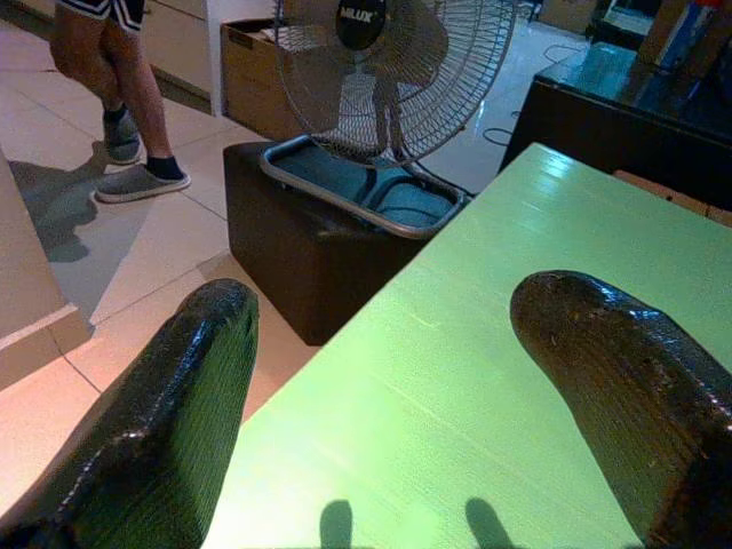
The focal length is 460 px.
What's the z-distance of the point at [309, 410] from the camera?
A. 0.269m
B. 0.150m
A.
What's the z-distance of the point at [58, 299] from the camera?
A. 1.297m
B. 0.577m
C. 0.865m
C.
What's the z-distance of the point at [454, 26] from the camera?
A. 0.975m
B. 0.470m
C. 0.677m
C.
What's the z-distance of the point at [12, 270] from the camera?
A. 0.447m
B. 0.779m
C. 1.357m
B.
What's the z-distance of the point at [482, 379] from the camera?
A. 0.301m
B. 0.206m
A.
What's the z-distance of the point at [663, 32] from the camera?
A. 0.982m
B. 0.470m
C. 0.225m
A.
